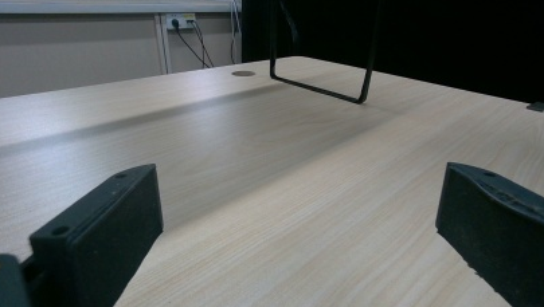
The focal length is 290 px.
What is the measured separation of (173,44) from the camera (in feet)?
5.45

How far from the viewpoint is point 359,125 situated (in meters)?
0.37

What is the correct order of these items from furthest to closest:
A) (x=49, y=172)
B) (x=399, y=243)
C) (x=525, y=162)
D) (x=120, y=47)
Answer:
1. (x=120, y=47)
2. (x=525, y=162)
3. (x=49, y=172)
4. (x=399, y=243)

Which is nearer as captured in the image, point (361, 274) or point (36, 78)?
point (361, 274)

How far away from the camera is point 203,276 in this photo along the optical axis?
0.17 m

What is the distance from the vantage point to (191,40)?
1.72 meters

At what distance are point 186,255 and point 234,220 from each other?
0.136 feet

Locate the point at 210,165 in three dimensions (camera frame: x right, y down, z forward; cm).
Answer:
(-5.7, 1.1, 27.2)

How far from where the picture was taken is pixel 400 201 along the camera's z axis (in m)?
0.23

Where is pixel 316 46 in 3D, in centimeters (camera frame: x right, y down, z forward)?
(21.7, -52.6, 141.8)

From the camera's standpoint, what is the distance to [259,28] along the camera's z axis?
4.992ft

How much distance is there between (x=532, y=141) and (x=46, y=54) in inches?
67.07

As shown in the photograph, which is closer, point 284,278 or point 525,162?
point 284,278

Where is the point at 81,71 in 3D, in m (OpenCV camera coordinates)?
(-0.932, -0.401, 1.421)

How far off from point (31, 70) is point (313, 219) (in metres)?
1.61

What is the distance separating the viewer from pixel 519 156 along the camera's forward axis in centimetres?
30.4

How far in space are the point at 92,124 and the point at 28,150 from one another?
0.247 feet

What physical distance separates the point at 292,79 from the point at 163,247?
1.454 feet

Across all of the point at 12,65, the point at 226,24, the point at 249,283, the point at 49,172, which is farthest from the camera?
the point at 226,24

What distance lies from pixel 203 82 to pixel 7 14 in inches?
48.88

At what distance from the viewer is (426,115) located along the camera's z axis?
40.6 centimetres

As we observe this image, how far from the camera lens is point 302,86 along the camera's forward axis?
0.52 metres

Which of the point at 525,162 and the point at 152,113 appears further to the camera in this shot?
the point at 152,113
